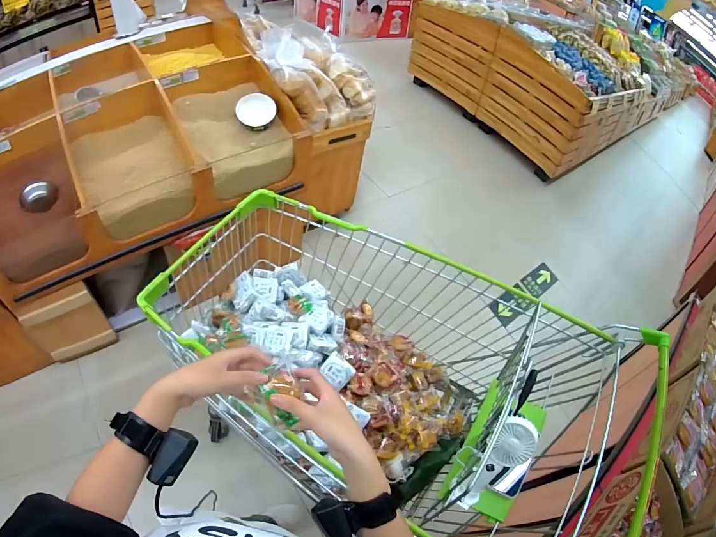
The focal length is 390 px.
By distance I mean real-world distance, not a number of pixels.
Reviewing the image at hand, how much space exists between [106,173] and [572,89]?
8.058 ft

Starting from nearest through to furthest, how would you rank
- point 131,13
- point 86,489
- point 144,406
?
point 86,489 → point 144,406 → point 131,13

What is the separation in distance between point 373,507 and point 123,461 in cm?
27.7

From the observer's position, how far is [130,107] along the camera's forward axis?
3.706 ft

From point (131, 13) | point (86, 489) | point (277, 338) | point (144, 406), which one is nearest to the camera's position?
point (86, 489)

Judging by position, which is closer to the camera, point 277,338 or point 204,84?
point 277,338

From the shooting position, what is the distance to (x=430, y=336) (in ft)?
3.153

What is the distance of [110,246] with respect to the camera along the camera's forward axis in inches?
41.35

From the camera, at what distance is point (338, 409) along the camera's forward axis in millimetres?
418

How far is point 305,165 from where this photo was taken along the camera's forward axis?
1356 mm

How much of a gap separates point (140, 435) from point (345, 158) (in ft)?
4.707

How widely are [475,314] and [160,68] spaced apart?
142.3 centimetres

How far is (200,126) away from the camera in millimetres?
1197

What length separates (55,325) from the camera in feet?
3.498

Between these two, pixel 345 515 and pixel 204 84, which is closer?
pixel 345 515

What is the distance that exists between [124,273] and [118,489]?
1.296 m

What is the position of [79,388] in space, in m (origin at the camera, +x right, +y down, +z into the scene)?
(-1.050, 0.480, 1.190)

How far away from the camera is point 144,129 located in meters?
1.152

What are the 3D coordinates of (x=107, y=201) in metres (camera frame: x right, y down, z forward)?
(-0.737, -0.211, 0.988)

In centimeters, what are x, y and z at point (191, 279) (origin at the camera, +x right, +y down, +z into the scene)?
(-54.4, 3.7, 121.1)

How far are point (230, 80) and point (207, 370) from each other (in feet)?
4.291

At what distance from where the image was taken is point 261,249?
5.912 feet

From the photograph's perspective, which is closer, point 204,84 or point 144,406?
point 144,406
